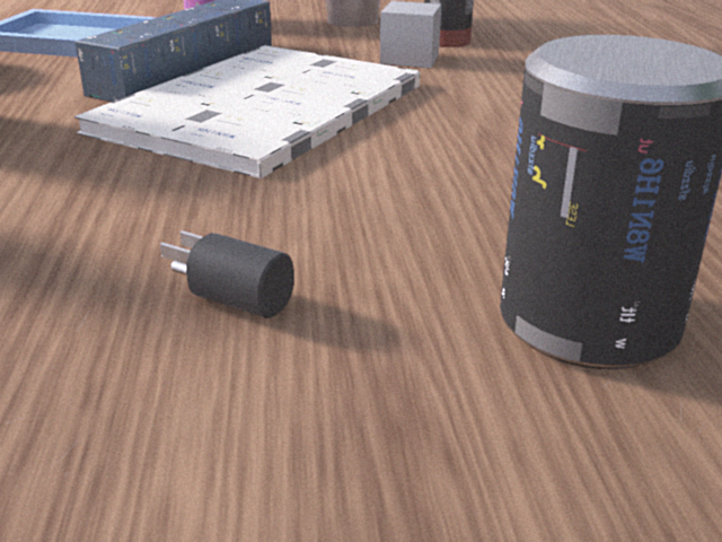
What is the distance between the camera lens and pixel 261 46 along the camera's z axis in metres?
0.701

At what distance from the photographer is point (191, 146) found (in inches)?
19.19

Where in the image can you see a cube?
(410,34)

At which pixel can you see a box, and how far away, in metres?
[170, 46], 0.603 metres

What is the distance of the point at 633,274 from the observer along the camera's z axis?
286 millimetres

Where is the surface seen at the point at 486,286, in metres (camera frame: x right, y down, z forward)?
(0.056, 0.007, 0.365)

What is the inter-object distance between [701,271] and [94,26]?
1.967ft

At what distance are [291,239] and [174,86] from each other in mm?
232

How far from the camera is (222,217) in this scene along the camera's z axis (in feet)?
1.393

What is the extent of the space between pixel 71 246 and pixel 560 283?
232mm

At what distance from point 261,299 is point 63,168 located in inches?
8.31

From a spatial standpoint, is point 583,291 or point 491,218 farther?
point 491,218

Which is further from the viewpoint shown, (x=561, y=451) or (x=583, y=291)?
(x=583, y=291)

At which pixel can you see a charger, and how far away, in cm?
(234,272), 33.1 cm

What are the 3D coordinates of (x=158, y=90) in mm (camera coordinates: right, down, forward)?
(-139, -124, 571)

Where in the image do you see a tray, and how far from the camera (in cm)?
(49, 27), 76.0 cm

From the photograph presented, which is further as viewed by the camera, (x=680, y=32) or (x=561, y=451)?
(x=680, y=32)

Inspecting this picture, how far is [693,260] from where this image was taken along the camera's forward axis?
295 mm

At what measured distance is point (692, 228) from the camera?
11.19 inches

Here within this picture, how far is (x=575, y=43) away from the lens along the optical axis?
0.992 feet

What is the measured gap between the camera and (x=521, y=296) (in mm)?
314
